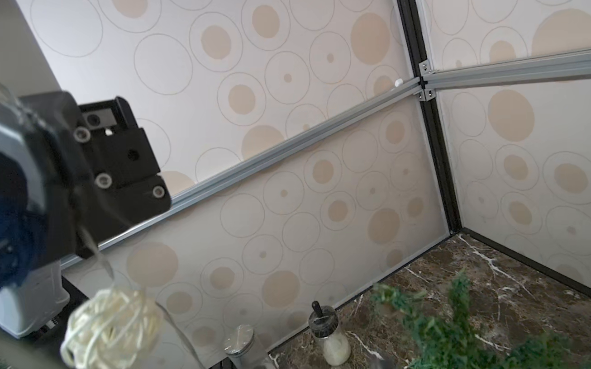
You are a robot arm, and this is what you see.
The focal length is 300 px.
the spot at pixel x=113, y=366 camera range ... 10 cm
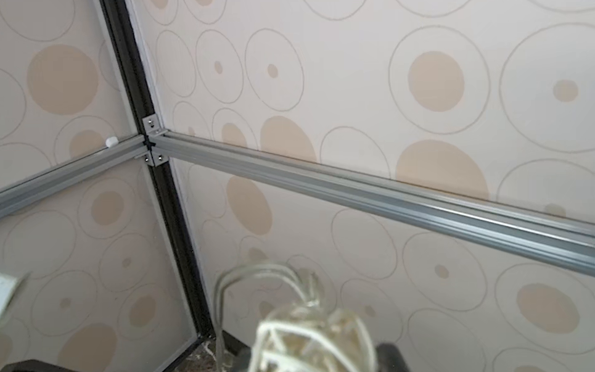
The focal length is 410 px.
the spot at pixel x=123, y=165 camera range ... 78 cm
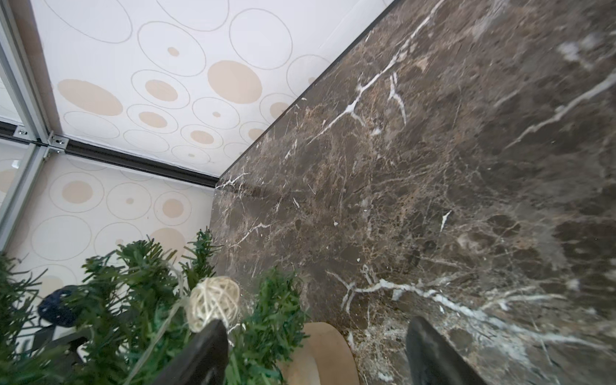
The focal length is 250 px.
the spot at pixel x=123, y=208 camera range ... 72 cm
